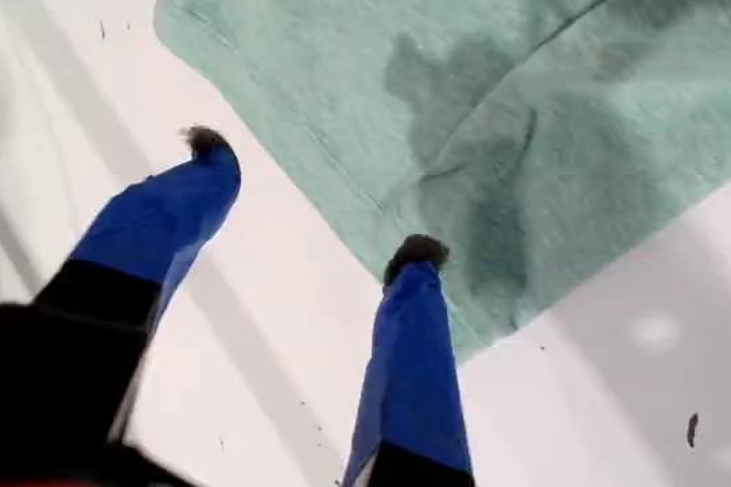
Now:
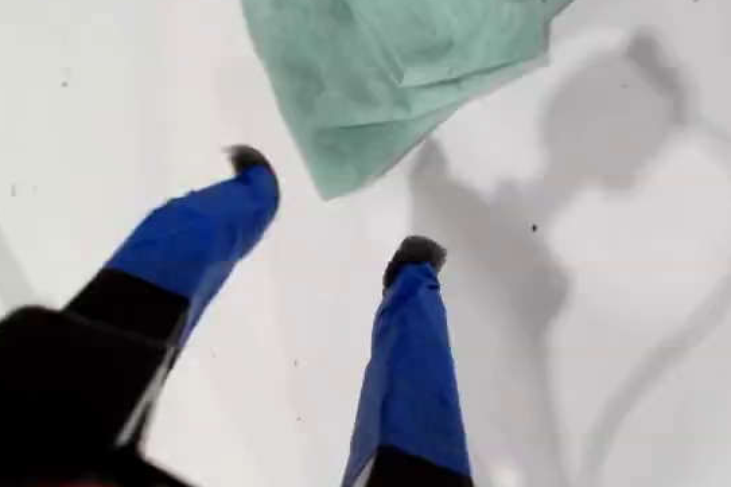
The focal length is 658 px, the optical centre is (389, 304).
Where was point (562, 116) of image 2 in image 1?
out of view
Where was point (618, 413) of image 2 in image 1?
out of view
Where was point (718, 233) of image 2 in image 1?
out of view
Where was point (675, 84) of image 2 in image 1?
out of view
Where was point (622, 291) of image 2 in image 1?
out of view
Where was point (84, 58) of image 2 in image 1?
out of view
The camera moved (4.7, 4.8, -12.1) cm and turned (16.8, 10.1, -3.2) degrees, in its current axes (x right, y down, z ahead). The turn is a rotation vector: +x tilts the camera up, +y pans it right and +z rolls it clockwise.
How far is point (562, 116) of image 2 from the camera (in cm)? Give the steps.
Same point in image 1: out of view, so can't triangulate
Estimated depth ≈ 26.5 cm
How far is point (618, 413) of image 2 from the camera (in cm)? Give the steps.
Same point in image 1: out of view, so can't triangulate
Estimated depth ≈ 27.4 cm
